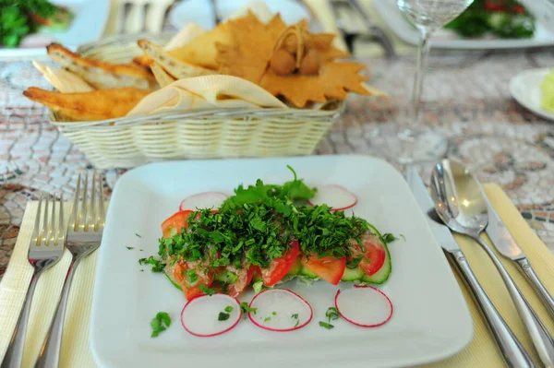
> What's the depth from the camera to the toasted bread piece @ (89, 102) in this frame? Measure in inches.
22.5
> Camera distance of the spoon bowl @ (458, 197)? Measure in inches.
21.8
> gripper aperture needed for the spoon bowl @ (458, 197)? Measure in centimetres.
3.7
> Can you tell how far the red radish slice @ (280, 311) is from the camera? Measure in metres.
0.461
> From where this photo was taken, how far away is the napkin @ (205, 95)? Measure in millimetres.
556
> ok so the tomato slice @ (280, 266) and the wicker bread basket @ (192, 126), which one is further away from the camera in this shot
wicker bread basket
